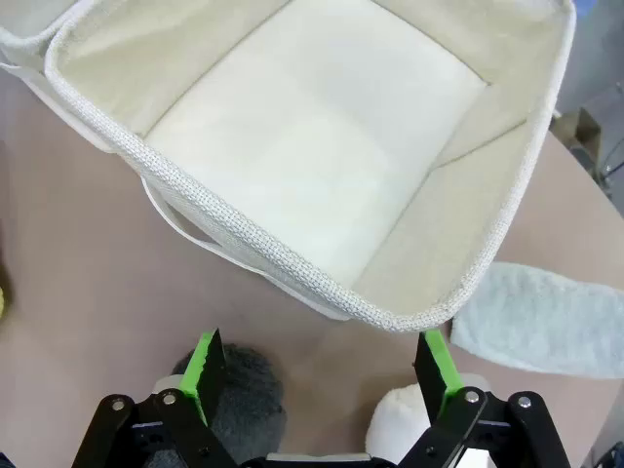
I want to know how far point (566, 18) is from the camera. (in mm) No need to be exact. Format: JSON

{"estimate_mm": 166}

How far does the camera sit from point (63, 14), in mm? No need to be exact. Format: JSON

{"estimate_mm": 257}

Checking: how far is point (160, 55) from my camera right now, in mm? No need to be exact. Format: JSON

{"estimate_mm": 198}

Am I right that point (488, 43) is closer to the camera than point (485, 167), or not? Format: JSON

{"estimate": false}

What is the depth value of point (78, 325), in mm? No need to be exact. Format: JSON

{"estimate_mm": 227}

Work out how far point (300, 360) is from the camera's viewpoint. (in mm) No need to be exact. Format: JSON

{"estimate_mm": 247}

